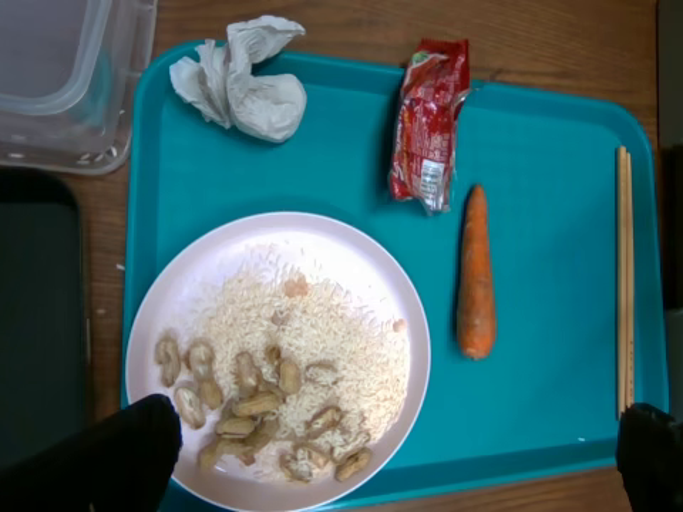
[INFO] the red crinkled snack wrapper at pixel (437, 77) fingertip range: 29.3 centimetres
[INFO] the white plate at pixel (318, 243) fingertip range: 22.5 centimetres
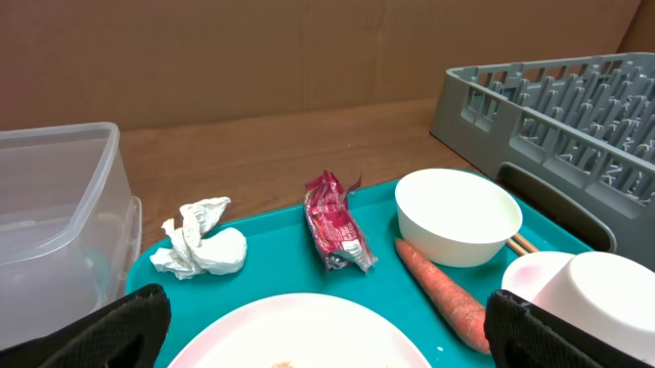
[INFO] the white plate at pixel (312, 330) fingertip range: 17.3 centimetres
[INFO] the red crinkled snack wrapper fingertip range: 23.8 centimetres
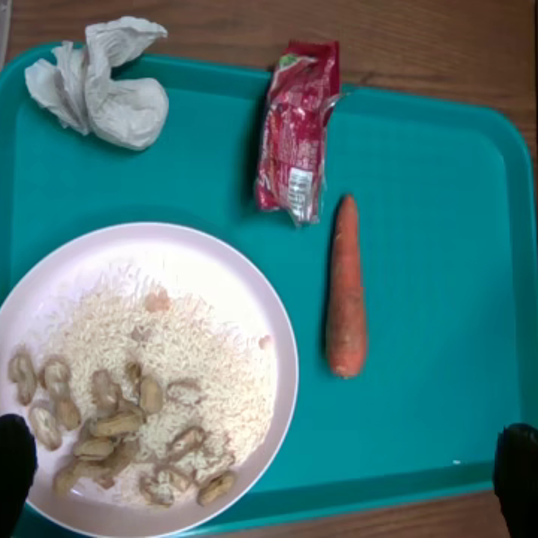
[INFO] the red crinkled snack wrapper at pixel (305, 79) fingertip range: 29.4 centimetres
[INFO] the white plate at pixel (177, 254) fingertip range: 22.5 centimetres
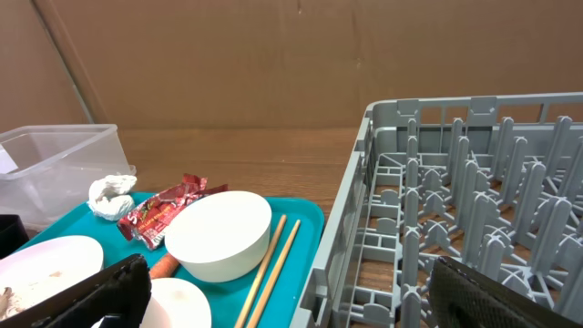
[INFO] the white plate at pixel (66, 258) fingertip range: 41.3 centimetres
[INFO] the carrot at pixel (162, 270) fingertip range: 27.5 centimetres
